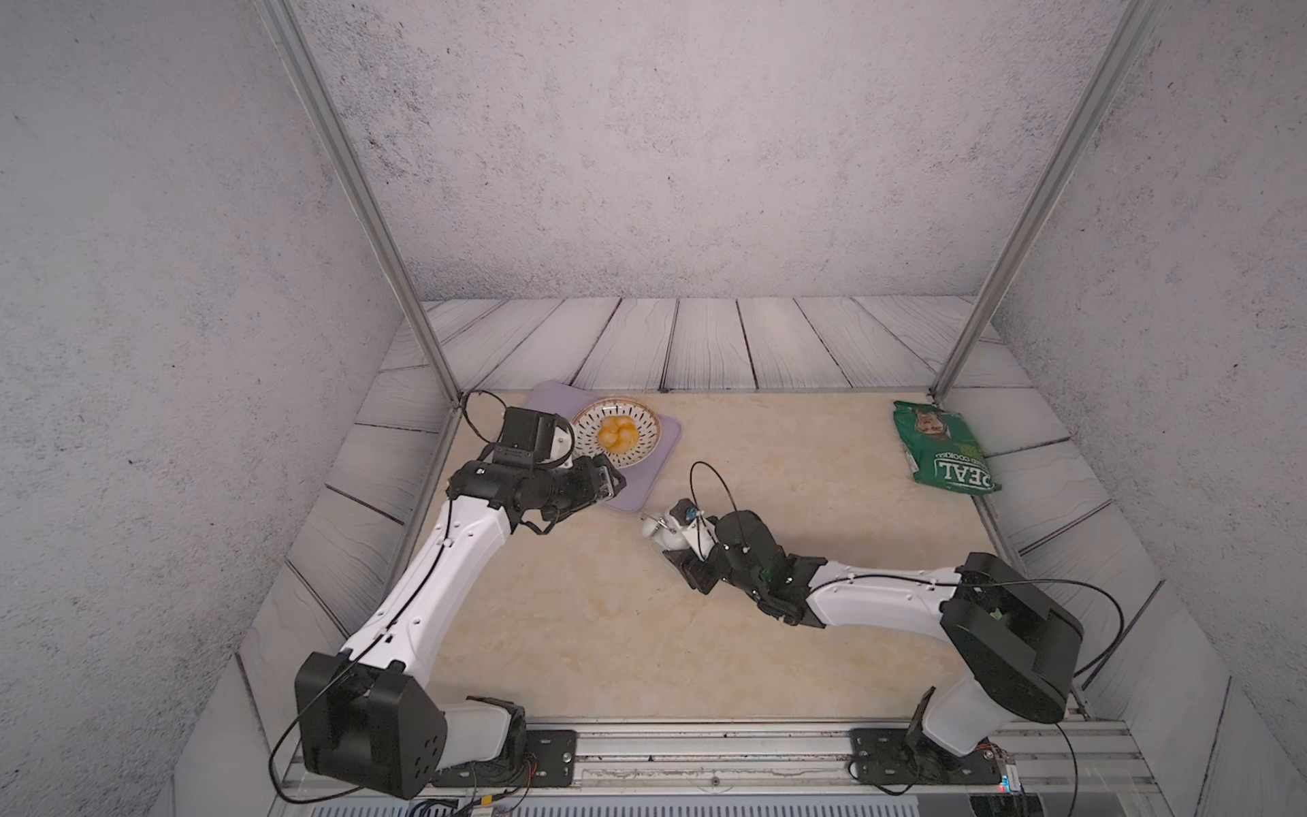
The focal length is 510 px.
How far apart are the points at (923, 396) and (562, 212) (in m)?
0.919
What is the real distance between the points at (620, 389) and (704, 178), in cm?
53.6
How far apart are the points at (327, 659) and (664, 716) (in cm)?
53.0
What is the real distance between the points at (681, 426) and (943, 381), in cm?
63.5
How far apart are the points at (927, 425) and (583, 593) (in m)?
0.824
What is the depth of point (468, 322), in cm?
112.1
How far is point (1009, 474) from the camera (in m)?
1.034
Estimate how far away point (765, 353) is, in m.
1.187
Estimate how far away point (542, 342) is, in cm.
116.3
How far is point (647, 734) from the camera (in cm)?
77.8
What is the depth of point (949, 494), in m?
1.046
